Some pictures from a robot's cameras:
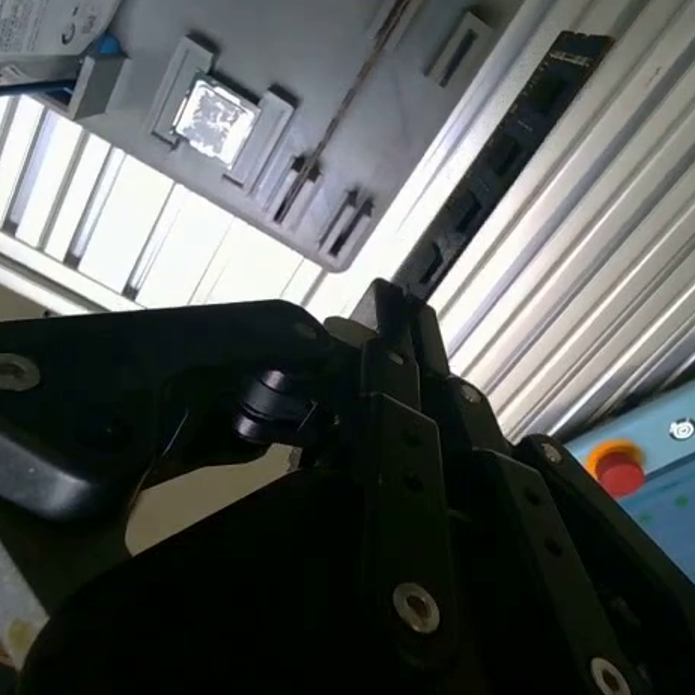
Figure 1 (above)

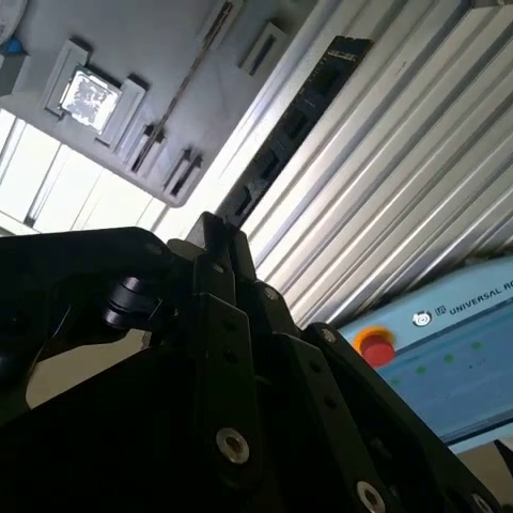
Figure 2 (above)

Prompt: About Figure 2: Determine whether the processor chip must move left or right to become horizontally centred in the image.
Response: right

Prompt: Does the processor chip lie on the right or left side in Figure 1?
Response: left

